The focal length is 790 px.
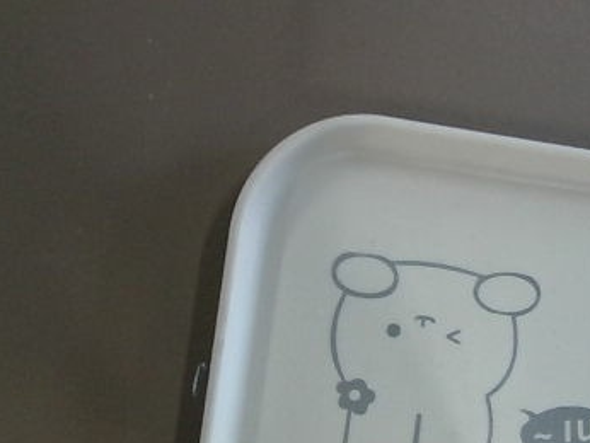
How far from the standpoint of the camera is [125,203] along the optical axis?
8.39 inches

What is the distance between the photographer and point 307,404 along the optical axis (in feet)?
0.708

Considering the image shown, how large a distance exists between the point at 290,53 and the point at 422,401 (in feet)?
0.338

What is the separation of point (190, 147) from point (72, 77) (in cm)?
3.5

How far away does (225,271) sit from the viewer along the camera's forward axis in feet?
0.676

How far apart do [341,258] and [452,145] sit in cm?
4.3

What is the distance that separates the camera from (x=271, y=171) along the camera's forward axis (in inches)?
8.13

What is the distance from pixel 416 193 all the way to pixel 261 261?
0.047 metres

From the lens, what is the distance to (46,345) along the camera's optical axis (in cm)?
21.0

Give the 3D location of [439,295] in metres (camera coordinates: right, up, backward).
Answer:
(0.040, -0.021, -0.220)

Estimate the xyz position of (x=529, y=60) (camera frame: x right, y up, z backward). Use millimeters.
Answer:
(67, 46, -225)

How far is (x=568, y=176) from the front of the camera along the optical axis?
223mm

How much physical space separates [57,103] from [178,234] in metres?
0.046

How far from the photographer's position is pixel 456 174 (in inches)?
8.71

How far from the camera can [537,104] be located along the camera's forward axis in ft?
0.739

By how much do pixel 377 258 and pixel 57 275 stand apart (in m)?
0.085

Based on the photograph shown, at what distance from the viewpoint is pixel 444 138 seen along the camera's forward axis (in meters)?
0.213

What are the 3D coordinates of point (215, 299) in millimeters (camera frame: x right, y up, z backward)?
(-21, -21, -215)
